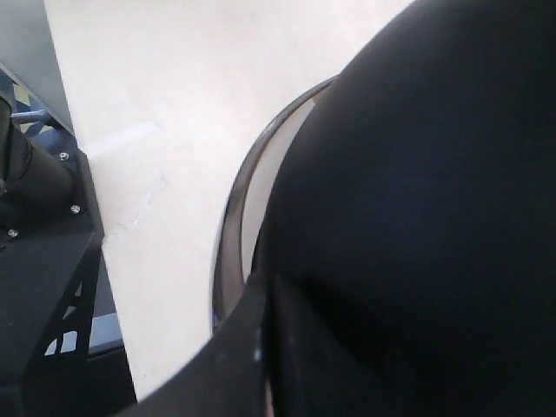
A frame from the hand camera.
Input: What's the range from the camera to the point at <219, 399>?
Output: The camera's distance to the point at <219, 399> comes out to 0.062 m.
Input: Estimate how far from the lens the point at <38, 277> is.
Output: The point at <38, 277> lies at roughly 0.450 m from the camera.
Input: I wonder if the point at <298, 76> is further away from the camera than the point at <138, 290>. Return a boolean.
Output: true
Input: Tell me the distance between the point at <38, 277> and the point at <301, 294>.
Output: The 3D distance between the point at <38, 277> and the point at <301, 294> comes to 0.436 m.
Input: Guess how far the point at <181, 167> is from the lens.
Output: The range from the camera to the point at <181, 167> is 0.513 m.
